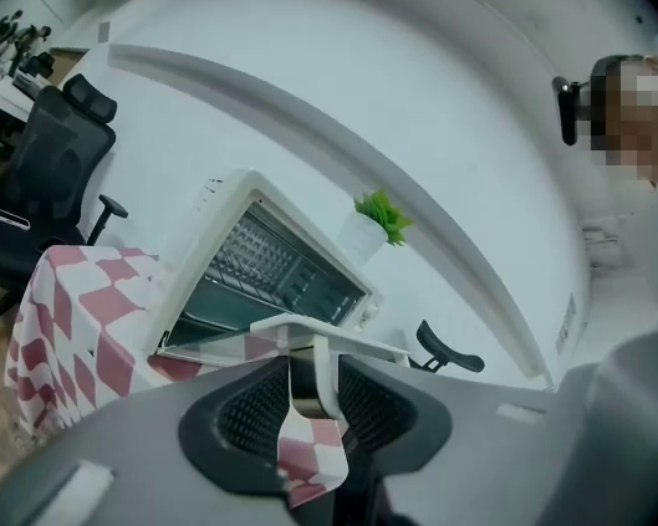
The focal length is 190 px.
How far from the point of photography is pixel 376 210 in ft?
1.22

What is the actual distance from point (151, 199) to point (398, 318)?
1.32 meters

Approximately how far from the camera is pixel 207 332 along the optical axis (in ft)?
0.71

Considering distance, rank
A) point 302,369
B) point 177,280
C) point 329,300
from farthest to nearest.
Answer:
point 329,300 → point 177,280 → point 302,369

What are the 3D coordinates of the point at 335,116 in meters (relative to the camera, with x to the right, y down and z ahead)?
(0.035, -0.585, 0.646)

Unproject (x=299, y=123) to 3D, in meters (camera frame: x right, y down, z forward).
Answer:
(-0.130, -0.671, 0.779)

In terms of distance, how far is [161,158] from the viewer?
659 millimetres

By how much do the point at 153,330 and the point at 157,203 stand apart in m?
0.87

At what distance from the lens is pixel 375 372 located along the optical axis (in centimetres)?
8.3

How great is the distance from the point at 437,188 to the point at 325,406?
2.818 feet

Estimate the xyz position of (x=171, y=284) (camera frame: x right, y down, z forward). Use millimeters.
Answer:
(-165, 21, 157)

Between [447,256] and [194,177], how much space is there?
4.212 feet

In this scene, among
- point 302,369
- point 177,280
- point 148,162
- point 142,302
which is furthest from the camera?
point 148,162

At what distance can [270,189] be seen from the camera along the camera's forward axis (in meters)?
0.18

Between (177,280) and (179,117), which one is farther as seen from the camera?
(179,117)

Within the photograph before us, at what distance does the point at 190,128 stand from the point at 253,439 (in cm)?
118.9

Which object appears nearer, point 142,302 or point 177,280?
point 177,280

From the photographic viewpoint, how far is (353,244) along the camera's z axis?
37.9cm

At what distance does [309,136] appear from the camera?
31.02 inches

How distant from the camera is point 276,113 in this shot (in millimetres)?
763

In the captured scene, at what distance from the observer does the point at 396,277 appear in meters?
0.85

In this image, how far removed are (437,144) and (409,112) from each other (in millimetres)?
190

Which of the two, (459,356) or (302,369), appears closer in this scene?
(302,369)
